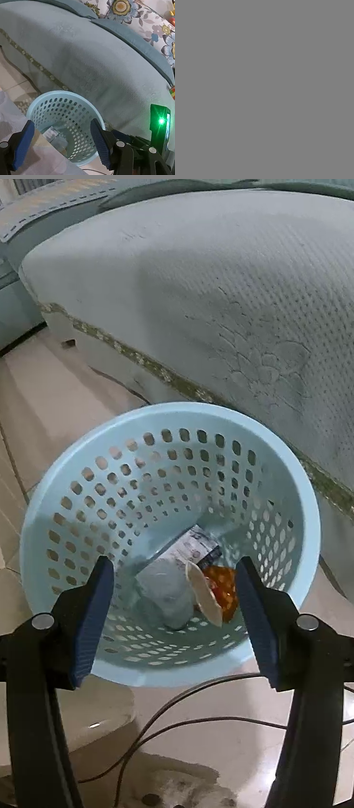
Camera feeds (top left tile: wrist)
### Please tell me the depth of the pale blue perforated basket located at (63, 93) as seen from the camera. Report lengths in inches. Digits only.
17

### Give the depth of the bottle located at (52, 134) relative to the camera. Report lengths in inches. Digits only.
18

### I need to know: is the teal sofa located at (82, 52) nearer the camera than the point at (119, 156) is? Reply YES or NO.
NO.

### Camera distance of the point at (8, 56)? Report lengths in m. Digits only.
0.66

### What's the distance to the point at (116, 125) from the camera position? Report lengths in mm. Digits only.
467

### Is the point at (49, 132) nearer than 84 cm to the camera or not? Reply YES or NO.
YES.

